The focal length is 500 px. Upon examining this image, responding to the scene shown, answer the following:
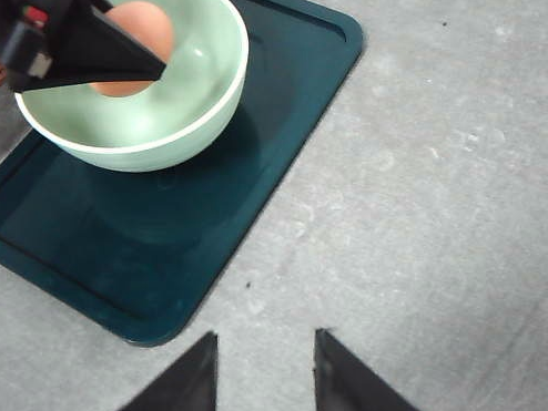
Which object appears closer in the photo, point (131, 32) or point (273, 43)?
point (131, 32)

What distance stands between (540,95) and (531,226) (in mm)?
98

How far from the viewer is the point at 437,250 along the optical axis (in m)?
0.291

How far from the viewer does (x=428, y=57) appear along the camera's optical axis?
0.358m

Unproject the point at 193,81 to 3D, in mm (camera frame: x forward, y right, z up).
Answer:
(336, -53, 82)

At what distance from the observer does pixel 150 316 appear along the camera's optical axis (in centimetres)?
27.5

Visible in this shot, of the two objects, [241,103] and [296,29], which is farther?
[296,29]

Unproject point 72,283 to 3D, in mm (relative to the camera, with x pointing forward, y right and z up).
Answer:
(282, -114, -44)

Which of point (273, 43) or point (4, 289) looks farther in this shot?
point (273, 43)

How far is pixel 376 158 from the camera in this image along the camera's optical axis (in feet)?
1.056

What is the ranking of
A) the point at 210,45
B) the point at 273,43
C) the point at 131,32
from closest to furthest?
the point at 131,32 → the point at 210,45 → the point at 273,43

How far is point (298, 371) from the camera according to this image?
0.862 feet

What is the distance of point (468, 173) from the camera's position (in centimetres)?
31.4

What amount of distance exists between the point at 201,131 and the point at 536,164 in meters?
0.205

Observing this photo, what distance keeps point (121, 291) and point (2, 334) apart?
0.070 m

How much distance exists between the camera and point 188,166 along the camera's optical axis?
32.1 cm

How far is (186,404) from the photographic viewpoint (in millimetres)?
87

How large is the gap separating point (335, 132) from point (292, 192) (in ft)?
0.174

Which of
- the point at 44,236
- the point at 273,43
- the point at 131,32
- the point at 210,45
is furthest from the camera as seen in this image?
the point at 273,43

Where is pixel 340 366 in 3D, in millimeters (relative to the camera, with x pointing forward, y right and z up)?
(102, 14, -33)

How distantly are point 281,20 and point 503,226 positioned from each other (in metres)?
0.212

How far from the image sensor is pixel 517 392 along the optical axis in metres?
0.253

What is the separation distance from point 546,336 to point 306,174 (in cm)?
16.0
